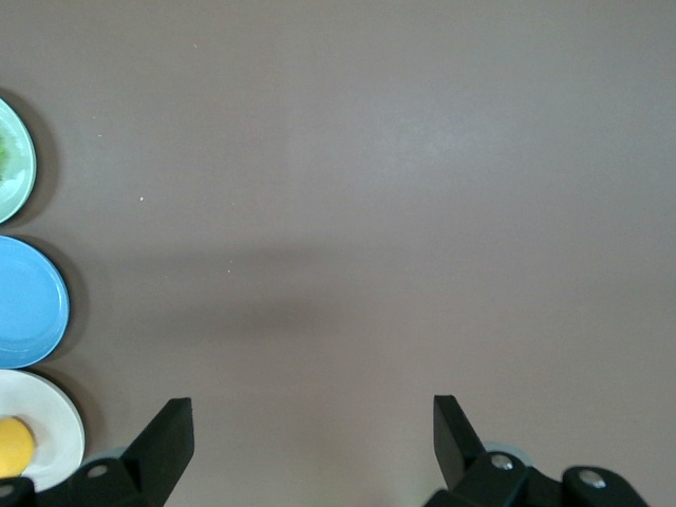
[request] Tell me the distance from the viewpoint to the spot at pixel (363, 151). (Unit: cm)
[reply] Approximately 55.6 cm.
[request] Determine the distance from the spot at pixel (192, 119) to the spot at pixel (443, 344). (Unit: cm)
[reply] Around 47.6 cm.
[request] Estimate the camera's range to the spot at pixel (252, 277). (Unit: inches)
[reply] Roughly 23.3 in from the viewpoint.
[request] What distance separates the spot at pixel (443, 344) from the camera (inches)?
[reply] Depth: 23.6 in.
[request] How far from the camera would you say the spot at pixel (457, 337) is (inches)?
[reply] It's roughly 23.5 in from the lens.
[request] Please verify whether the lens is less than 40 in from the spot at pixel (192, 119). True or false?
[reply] true
